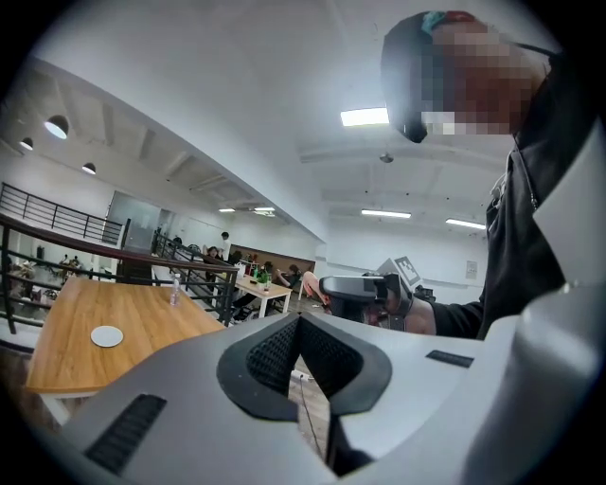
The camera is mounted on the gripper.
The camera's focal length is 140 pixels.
How far back from the lens is pixel (347, 166)? Answer in metres.
approx. 2.24 meters

How much further away from here is pixel (395, 244) than pixel (385, 188)? Answer in metres.
approx. 0.87 meters

Estimate how far pixel (262, 192) lies from pixel (388, 312) in the physical scene. Answer in metres.
approx. 1.86 meters

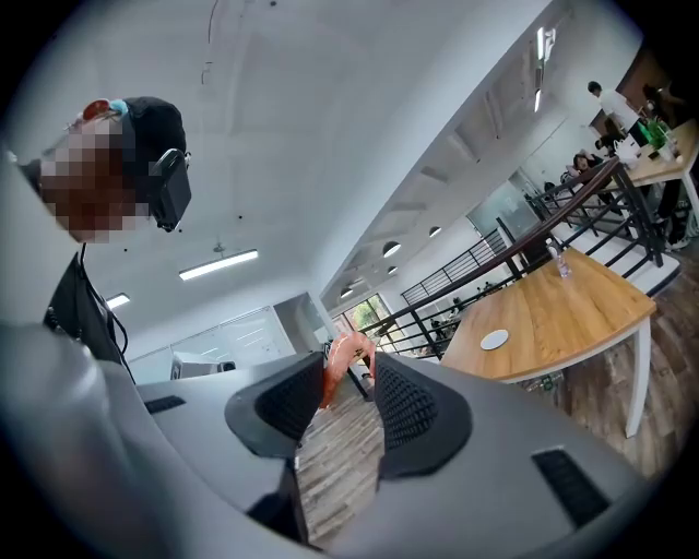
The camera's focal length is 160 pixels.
How far back from the lens is pixel (460, 212)? Answer in metres.
approx. 4.55 meters

How much further away from here is pixel (298, 217) than pixel (310, 149)? Answer in metres.
approx. 0.92 meters

Estimate how far pixel (216, 334) lies from pixel (310, 149) in the physical scene. Answer in metres.
approx. 3.01 meters

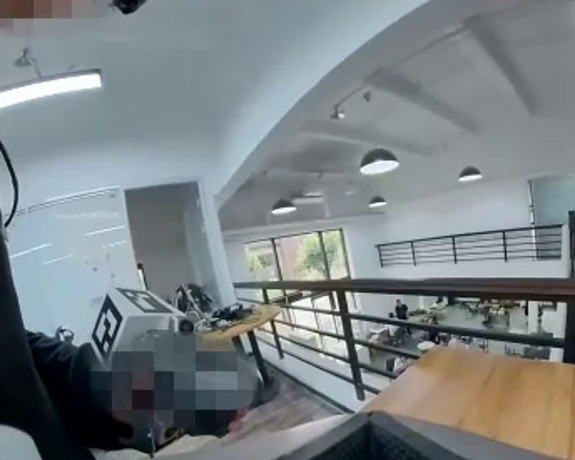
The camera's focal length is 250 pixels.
How far back from the lens is pixel (373, 129)? Answer in metres.
approx. 3.81 meters

How much further away from here is pixel (452, 89) than pixel (290, 101)? Answer in metres.
approx. 1.28 meters

Estimate how far pixel (488, 166) lies from pixel (290, 101) in the physical scene. Answer in metres.
approx. 4.46 meters

